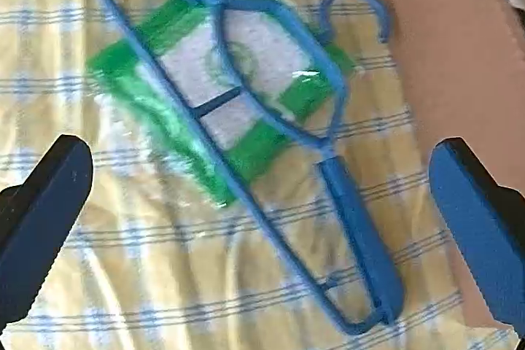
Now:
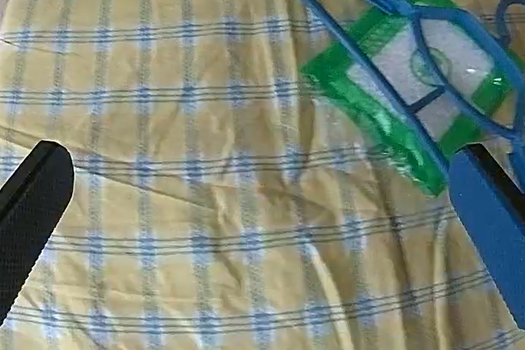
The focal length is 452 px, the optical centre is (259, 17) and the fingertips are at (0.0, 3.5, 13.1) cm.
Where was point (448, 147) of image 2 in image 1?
[241, 155]
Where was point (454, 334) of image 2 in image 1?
out of view
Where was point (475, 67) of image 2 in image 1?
[286, 65]
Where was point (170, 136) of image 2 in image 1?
out of view
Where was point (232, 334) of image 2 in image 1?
[18, 333]
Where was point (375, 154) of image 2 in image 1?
[158, 157]
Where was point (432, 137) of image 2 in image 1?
[220, 143]
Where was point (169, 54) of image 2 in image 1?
out of view
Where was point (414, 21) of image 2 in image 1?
[217, 13]
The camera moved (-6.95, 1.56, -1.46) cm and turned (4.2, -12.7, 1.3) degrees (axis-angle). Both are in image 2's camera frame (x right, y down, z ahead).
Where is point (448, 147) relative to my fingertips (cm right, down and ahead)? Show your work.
In image 1: (241, 155)
Lens distortion: too large to triangulate
Estimated depth ≈ 25.5 cm
Right of the camera ≈ 11.8 cm
Down from the camera ≈ 8.1 cm
Offset = (right, down, depth) − fingertips = (11.8, 8.1, 25.5) − (0.0, 3.5, 13.1) = (11.8, 4.6, 12.4) cm
Would the fingertips close on that exact spot? no
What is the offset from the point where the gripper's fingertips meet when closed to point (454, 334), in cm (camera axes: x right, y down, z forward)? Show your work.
In image 1: out of view, so can't triangulate
Estimated depth ≈ 19.3 cm
Right of the camera ≈ 11.2 cm
Down from the camera ≈ 18.1 cm
Offset = (right, down, depth) − fingertips = (11.2, 18.1, 19.3) − (0.0, 3.5, 13.1) = (11.2, 14.6, 6.2) cm
Would the fingertips close on that exact spot? no
